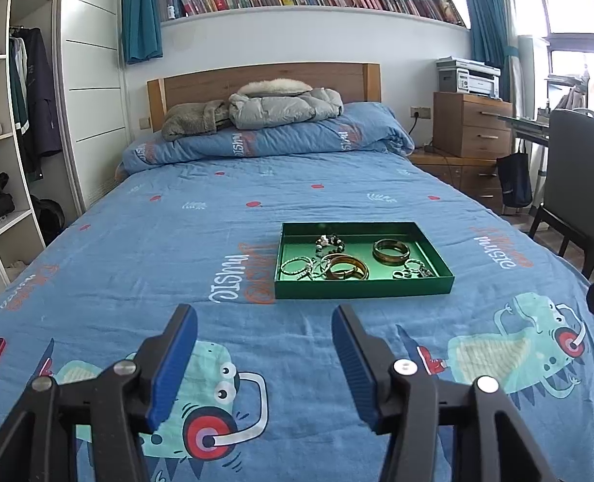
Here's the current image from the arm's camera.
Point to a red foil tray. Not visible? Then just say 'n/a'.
n/a
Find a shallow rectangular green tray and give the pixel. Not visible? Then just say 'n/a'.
(366,285)
